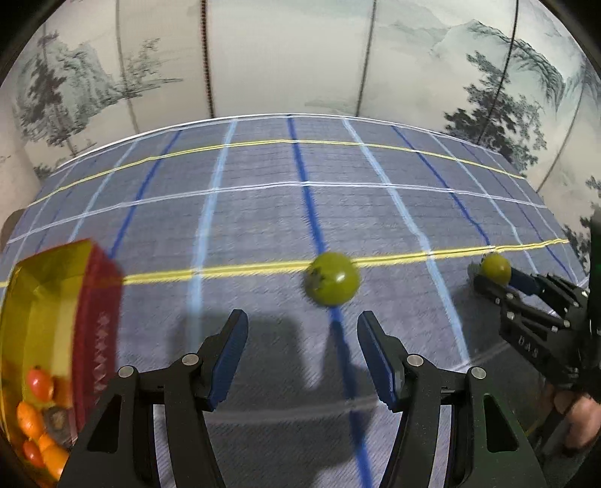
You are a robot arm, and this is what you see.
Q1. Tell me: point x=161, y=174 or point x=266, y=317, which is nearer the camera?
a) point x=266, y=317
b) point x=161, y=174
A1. a) point x=266, y=317

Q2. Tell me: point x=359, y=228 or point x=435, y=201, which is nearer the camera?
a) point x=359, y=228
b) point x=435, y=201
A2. a) point x=359, y=228

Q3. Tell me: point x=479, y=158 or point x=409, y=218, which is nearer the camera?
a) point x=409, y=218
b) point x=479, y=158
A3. a) point x=409, y=218

